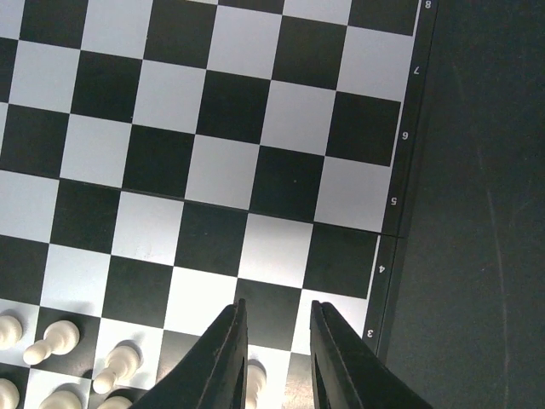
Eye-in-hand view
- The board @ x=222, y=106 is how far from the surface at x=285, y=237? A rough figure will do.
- 69 millimetres
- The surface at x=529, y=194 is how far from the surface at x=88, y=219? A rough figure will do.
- 224 millimetres
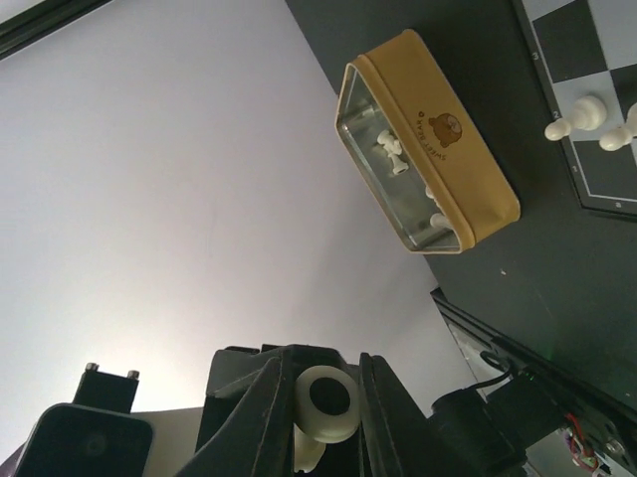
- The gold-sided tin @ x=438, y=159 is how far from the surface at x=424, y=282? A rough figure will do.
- 465 millimetres
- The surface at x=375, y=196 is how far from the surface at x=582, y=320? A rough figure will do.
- 251 millimetres
